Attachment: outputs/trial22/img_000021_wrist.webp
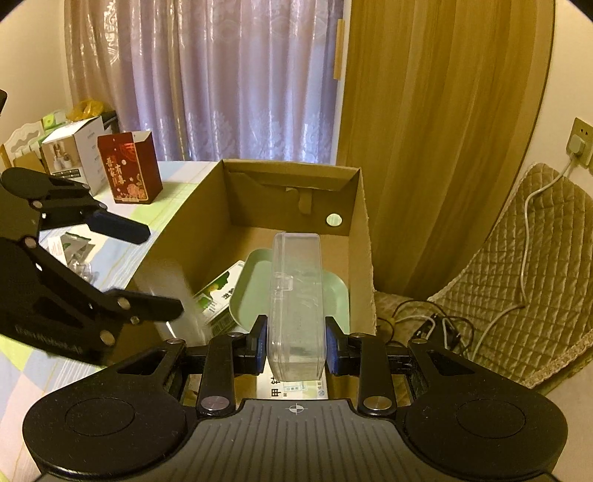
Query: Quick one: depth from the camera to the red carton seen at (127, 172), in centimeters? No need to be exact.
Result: 48
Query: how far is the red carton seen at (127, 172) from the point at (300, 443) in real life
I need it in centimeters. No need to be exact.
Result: 60
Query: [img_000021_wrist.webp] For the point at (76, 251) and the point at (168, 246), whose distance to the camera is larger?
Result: point at (76, 251)
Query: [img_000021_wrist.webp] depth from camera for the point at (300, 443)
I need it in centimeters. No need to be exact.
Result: 5
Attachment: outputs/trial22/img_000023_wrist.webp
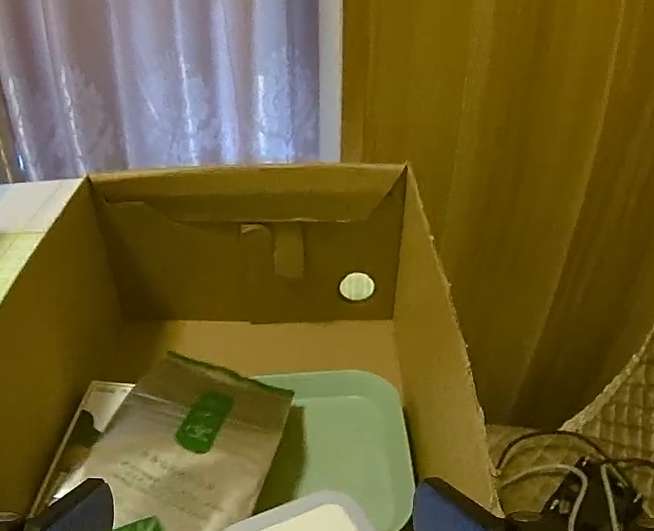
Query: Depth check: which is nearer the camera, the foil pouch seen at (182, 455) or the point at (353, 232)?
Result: foil pouch seen at (182, 455)
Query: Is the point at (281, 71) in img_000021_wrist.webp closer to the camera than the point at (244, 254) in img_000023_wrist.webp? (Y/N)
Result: N
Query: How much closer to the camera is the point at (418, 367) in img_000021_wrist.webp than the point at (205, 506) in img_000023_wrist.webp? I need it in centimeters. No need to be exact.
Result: 17
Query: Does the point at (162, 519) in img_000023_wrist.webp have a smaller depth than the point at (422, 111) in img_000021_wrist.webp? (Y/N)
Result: Y
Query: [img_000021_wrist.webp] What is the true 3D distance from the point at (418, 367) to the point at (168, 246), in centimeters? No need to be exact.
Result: 28
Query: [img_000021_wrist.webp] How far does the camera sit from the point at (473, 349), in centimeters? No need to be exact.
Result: 57
